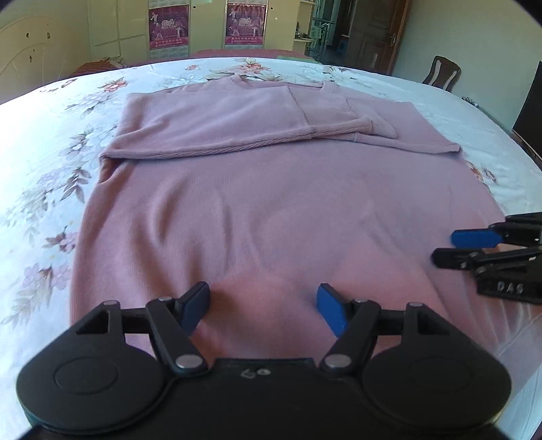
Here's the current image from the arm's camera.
1. Which of the wooden chair at (442, 72) and the doorway at (369, 30) is at the greater distance from the camera?
the doorway
2. Which of the spot at (329, 95) and the spot at (301, 298) is at the greater distance from the camera?
the spot at (329, 95)
3. Which of the spot at (132, 131) and the spot at (248, 205) is at the greater distance from the camera?
the spot at (132, 131)
4. Which of the spot at (393, 372) and the spot at (65, 307) is at the greater distance from the camera?
the spot at (65, 307)
5. Estimate the camera's range to the spot at (206, 322).
5.4 inches
6. Please estimate how far the spot at (206, 322) lies from the wooden chair at (442, 72).
116.5 inches
